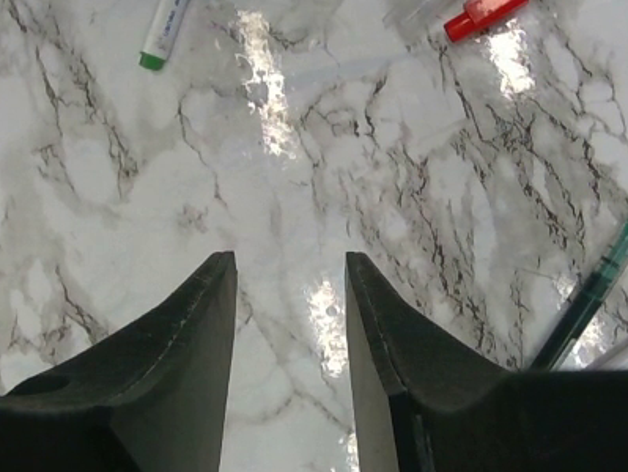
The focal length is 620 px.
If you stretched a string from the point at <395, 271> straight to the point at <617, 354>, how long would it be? About 9.4 centimeters.
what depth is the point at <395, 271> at About 27.1 centimeters.
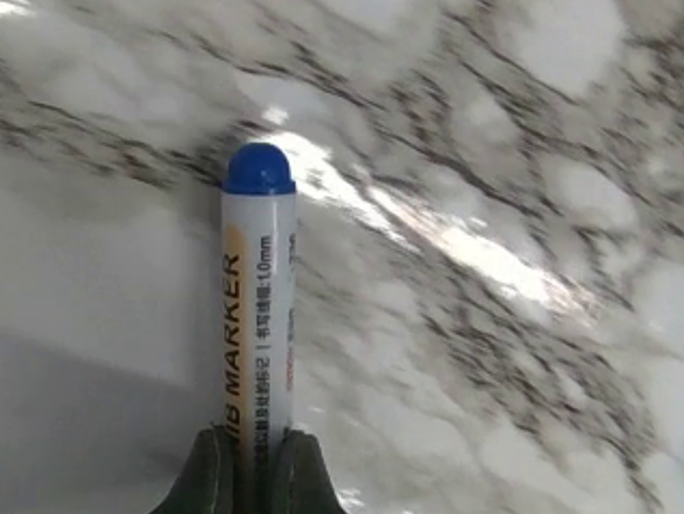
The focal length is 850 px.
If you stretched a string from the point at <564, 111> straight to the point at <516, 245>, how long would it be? About 2.6 centimeters.
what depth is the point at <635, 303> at About 17.7 centimeters.
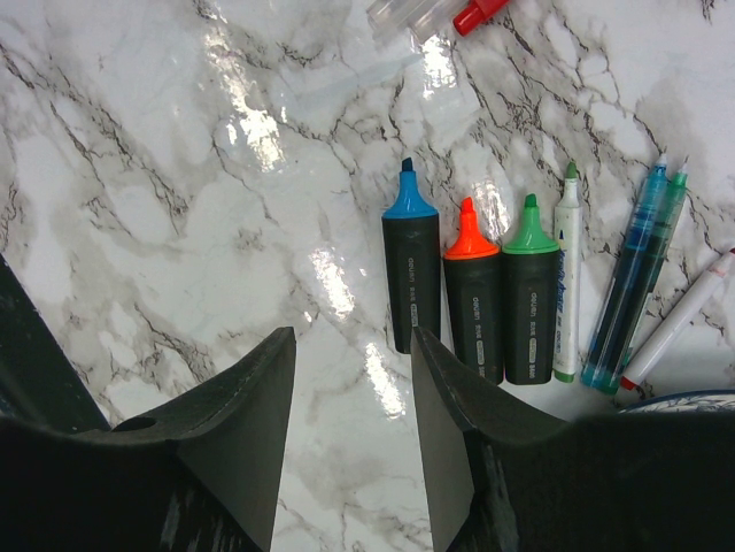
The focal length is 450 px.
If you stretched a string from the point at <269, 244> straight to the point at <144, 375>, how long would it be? About 11.7 centimeters.
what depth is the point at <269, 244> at About 23.9 centimeters.
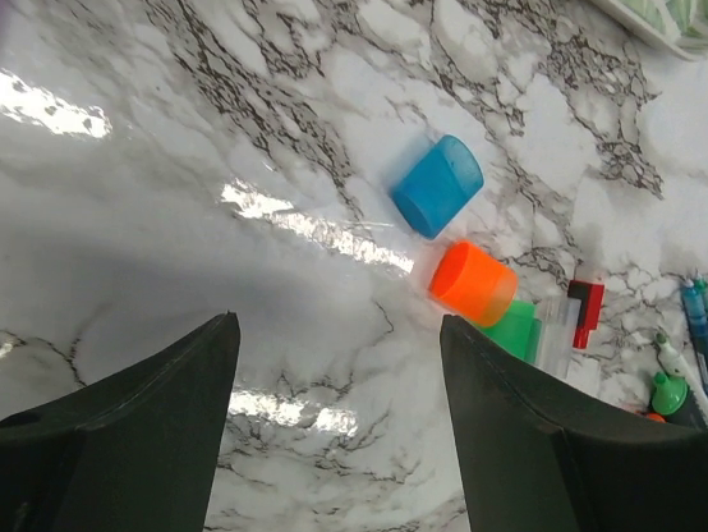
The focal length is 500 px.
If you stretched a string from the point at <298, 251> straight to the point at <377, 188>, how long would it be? About 3.8 centimeters.
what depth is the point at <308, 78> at About 16.4 centimeters.
